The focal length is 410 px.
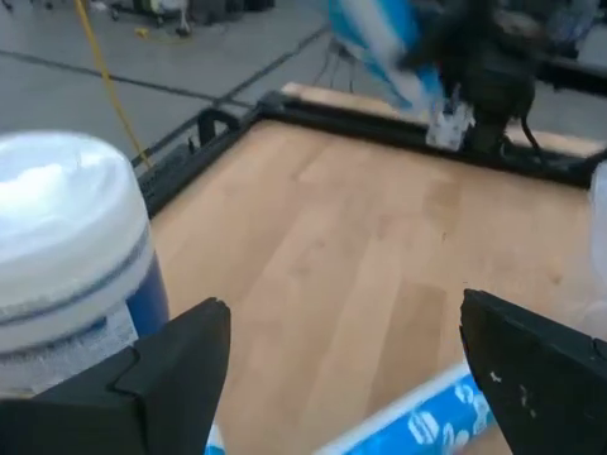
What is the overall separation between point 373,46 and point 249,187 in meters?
0.303

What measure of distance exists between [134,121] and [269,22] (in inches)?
97.79

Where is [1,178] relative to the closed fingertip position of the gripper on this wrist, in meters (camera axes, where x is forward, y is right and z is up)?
(0.069, -0.142, 0.042)

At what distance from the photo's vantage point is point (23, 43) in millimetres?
3509

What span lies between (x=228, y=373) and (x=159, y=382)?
29.6 centimetres

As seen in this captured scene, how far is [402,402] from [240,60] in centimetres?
354.1

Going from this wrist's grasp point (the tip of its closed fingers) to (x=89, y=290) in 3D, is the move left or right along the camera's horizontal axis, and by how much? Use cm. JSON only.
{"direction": "left", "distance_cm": 10.2}

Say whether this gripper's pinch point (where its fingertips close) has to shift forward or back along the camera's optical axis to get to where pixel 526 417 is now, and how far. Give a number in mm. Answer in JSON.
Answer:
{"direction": "back", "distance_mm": 32}

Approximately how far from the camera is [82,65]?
319.4 centimetres

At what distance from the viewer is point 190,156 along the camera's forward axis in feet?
1.903

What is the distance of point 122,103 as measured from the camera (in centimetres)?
271.6

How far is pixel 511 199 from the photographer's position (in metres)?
0.565

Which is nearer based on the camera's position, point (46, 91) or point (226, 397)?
point (226, 397)

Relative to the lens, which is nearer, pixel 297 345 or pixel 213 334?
pixel 213 334

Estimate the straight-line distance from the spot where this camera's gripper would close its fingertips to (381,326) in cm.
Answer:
29.4

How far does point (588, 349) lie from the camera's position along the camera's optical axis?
6.9 cm

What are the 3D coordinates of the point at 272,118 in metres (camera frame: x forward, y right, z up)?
(0.707, -0.054, 0.188)

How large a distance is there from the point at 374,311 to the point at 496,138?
1.232 feet

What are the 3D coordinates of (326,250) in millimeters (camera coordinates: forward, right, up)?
(466, 26, -27)

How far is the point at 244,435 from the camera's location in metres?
0.303

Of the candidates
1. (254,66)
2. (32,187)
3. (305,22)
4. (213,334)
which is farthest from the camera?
(305,22)

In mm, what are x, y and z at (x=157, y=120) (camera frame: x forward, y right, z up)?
(2551, -910, 665)

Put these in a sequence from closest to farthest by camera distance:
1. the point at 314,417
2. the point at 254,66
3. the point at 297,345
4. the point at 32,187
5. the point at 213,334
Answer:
the point at 213,334, the point at 32,187, the point at 314,417, the point at 297,345, the point at 254,66

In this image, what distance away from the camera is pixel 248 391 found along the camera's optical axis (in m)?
0.331

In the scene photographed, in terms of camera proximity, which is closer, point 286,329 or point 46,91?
point 286,329

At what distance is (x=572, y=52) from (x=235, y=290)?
0.914 meters

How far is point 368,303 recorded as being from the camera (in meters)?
0.409
